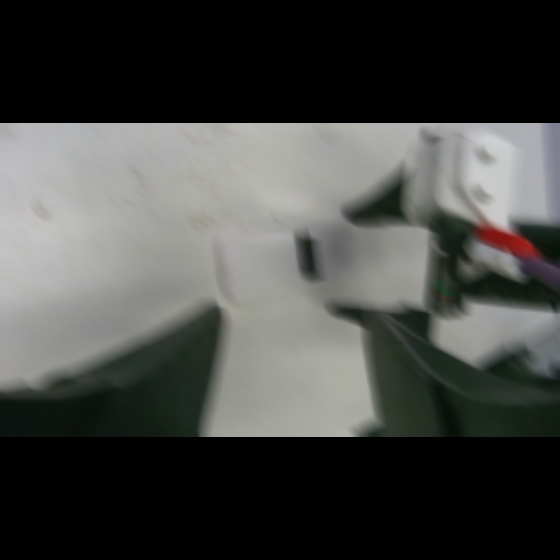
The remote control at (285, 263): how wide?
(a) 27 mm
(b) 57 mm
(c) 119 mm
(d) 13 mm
(b)

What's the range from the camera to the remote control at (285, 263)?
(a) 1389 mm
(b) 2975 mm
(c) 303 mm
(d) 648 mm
(c)

